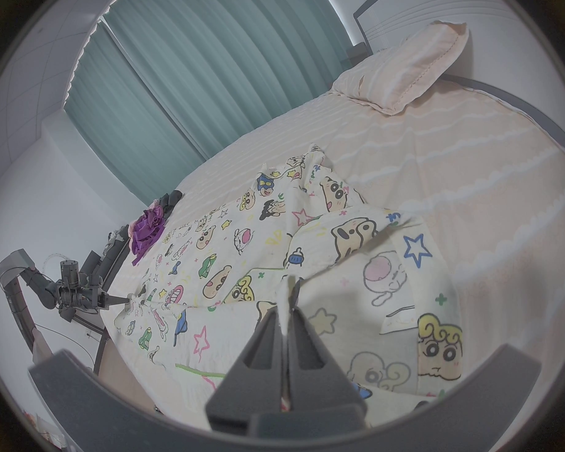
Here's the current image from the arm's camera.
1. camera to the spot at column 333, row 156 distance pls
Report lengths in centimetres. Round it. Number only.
26
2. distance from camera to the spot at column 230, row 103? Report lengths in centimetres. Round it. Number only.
118
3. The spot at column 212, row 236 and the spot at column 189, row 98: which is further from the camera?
spot at column 189, row 98
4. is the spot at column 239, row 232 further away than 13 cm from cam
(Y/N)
Y
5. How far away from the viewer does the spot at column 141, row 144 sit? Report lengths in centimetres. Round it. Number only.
137
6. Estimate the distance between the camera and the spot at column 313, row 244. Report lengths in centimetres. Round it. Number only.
15
